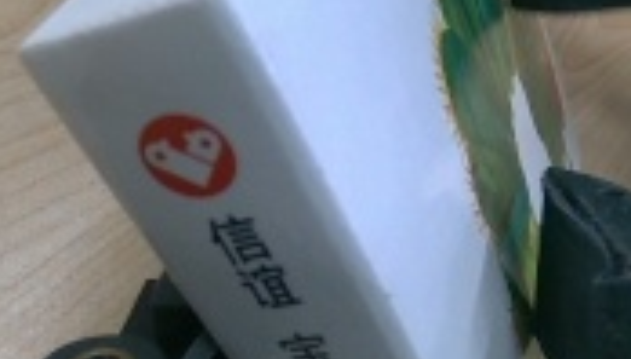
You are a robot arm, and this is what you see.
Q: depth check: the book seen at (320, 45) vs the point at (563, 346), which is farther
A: I'd go with the point at (563, 346).
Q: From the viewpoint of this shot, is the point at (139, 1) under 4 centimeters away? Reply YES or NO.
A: NO.
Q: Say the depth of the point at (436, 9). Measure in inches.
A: About 3.6 inches.
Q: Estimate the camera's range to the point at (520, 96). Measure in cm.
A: Maybe 13.3 centimeters.
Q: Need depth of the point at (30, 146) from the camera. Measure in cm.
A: Estimated at 15.4 centimeters.
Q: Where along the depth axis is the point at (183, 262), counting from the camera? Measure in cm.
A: About 6.8 centimeters from the camera.
